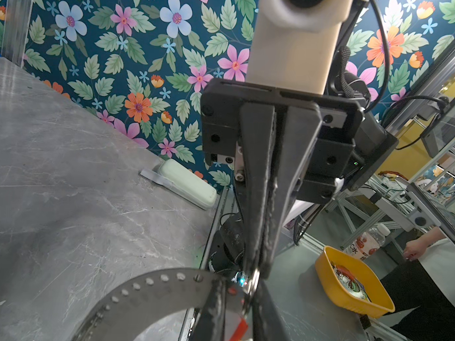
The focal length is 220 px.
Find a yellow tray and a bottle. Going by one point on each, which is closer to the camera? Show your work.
Yellow tray: pixel (377, 307), depth ~ 61.6 cm
Bottle: pixel (371, 240), depth ~ 78.2 cm
Comparison: 61.6 < 78.2
Closer to the camera: yellow tray
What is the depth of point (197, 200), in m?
0.599
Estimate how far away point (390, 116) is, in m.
0.614
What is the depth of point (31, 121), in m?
0.497
